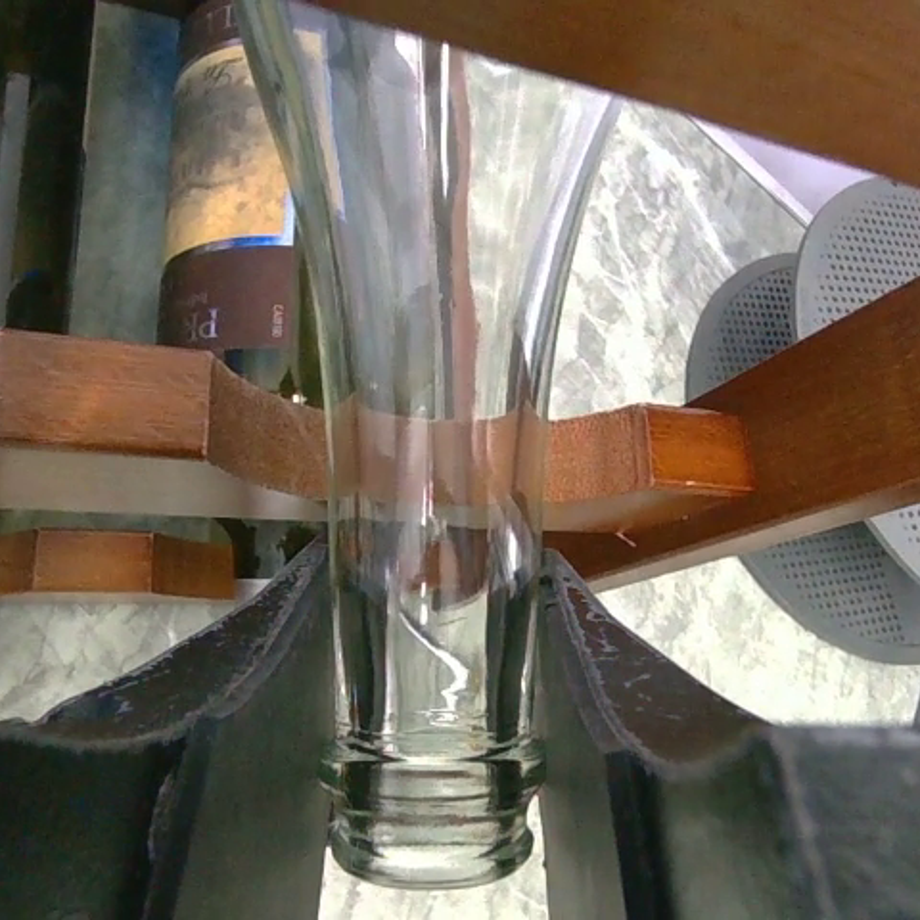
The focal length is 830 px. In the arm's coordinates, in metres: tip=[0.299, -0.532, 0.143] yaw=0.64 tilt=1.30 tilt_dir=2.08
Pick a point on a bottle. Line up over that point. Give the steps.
Bottle: pixel (236, 311)
Going straight down, the gripper lands at: (447, 562)
Error right in the picture ≈ -0.038 m
Error up in the picture ≈ 0.069 m
Picture right, in the arm's axes = (cos(yaw), sin(yaw)) = (cos(0.64), sin(0.64)) = (0.802, 0.597)
Picture up, in the arm's axes = (-sin(yaw), cos(yaw)) = (-0.597, 0.802)
Move = error right · picture right + error up · picture up = -0.038 · (0.802, 0.597) + 0.069 · (-0.597, 0.802) = (-0.072, 0.033) m
New position = tip + move = (0.299, -0.532) + (-0.072, 0.033) = (0.227, -0.499) m
Length of the move = √((-0.072)² + 0.033²) = 0.079 m
Lined up already (within 0.02 m)? 0.079 ≥ 0.02, so no
